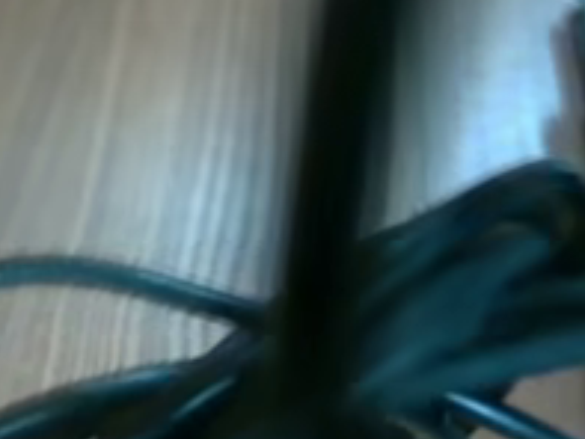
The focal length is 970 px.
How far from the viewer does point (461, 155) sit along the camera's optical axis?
468 mm

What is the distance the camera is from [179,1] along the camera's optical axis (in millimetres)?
493

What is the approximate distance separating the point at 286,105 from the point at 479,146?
89 millimetres

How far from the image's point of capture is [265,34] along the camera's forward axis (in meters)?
0.489

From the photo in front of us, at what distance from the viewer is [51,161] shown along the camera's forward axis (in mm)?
433

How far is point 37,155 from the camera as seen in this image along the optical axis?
0.434m

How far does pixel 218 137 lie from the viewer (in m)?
0.453

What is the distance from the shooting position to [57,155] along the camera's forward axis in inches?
17.13

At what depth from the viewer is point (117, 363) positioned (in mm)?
390

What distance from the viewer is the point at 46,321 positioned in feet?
1.291

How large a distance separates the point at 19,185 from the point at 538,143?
24.0cm

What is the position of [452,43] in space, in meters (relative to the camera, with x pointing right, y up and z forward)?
(0.078, 0.089, 0.503)

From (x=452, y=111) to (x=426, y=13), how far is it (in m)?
0.061

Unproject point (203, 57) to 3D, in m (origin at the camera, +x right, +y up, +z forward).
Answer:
(-0.044, 0.080, 0.475)

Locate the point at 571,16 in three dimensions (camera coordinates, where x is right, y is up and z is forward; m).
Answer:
(0.138, 0.105, 0.522)
